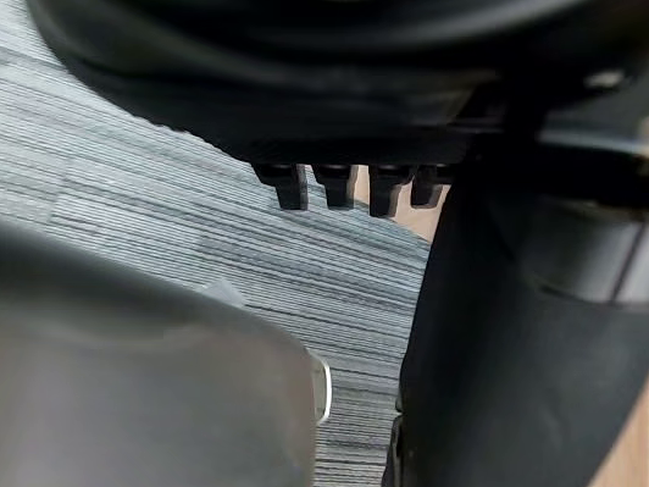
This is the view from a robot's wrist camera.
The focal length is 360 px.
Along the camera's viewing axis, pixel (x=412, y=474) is 6 cm out.
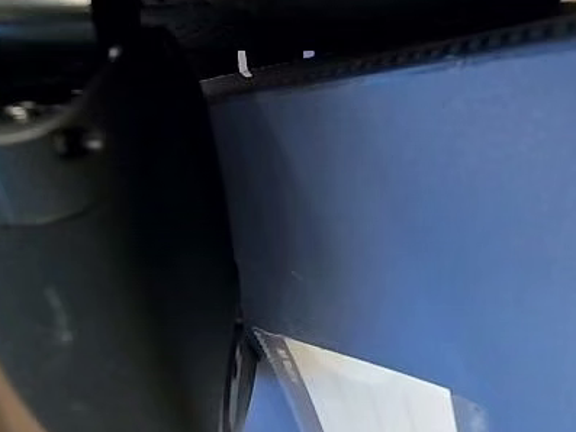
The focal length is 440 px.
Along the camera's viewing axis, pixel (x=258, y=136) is 7 cm out.
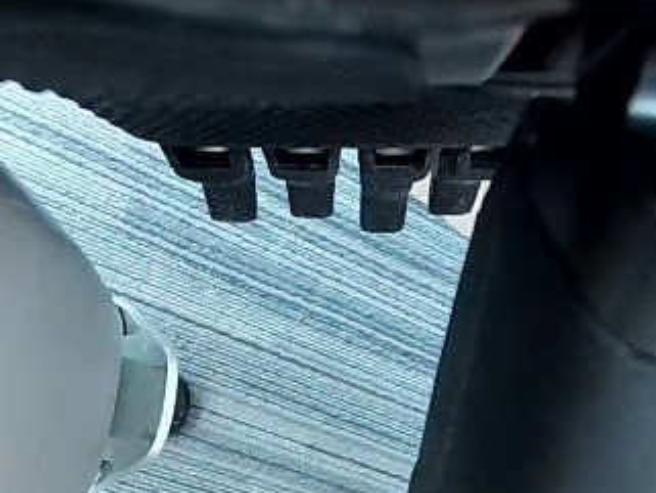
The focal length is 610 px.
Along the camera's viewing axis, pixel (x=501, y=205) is 5 cm out.
